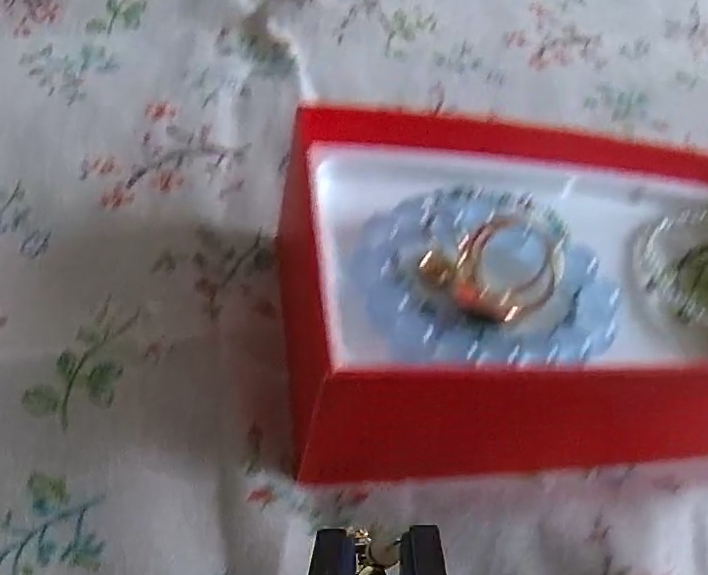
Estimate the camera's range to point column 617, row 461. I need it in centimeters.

Depth: 20.2 centimeters.

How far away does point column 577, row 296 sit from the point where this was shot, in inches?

7.8 inches.

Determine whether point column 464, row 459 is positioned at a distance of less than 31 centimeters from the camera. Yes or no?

Yes.

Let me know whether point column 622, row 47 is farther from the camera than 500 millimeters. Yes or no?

No.

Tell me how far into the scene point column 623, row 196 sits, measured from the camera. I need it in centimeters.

23.5 centimeters, roughly.

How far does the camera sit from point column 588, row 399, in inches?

It's about 6.6 inches away.

